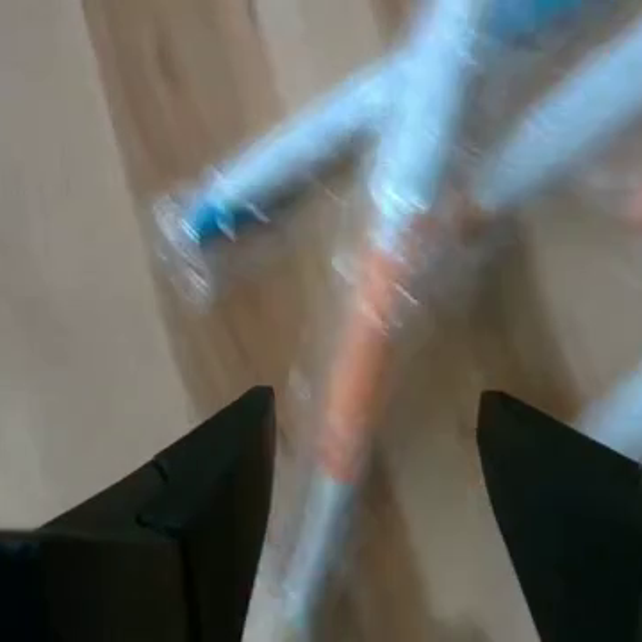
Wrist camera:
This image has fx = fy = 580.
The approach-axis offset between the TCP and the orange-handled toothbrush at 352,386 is 2.4 cm.
